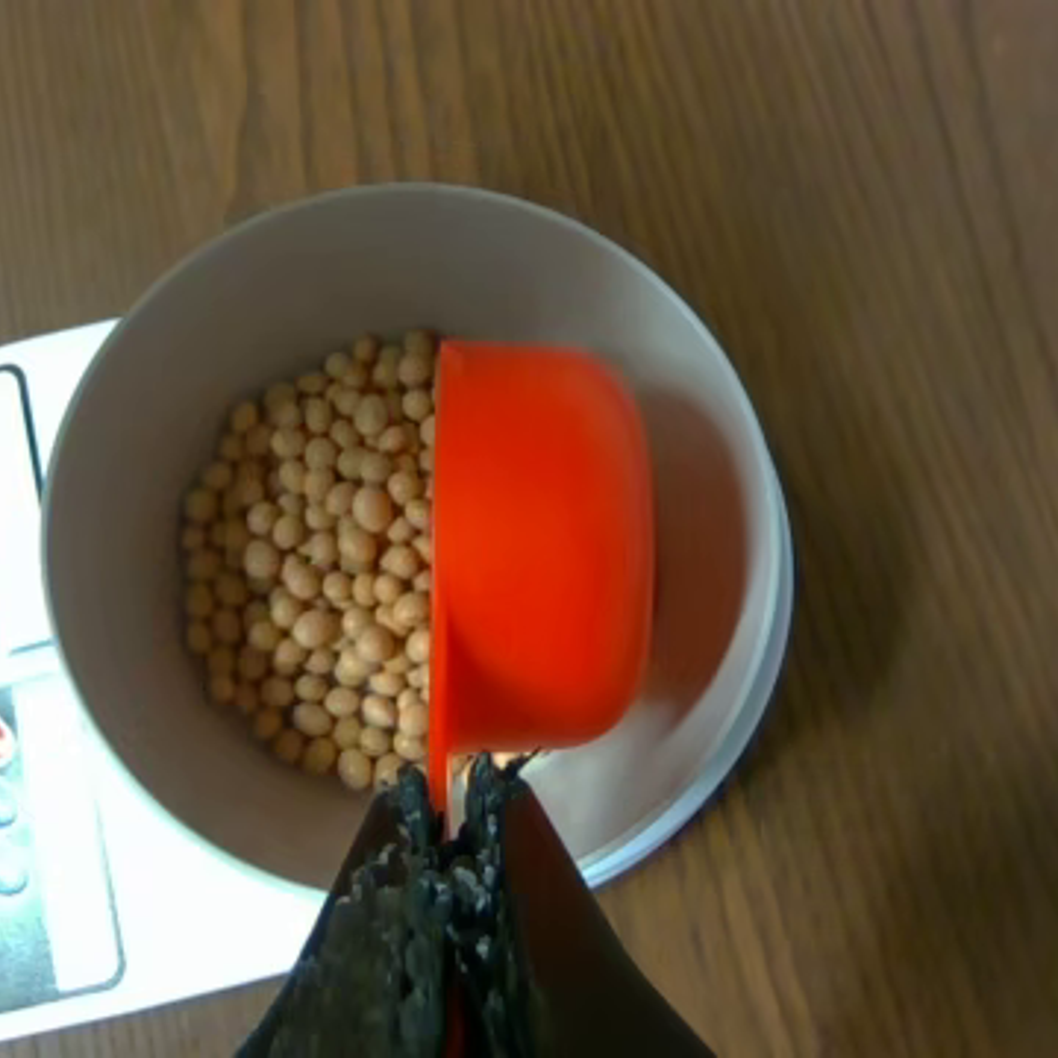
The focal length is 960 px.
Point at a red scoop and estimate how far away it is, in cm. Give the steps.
Position in the image: (542, 456)
Endpoints: (539, 746), (547, 347)
Size in pixels = √((547 − 539)² + (746 − 347)²) = 399 px
Actual size ≈ 5.7 cm
Distance = focal length × actual size / size in pixels = 960 × 5.7 / 399 = 13.7 cm
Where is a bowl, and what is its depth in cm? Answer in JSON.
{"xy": [386, 260], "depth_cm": 18.0}
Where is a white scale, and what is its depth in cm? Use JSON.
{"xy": [45, 912], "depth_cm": 20.2}
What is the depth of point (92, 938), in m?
0.200
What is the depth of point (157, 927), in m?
0.199
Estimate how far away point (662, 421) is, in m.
0.176
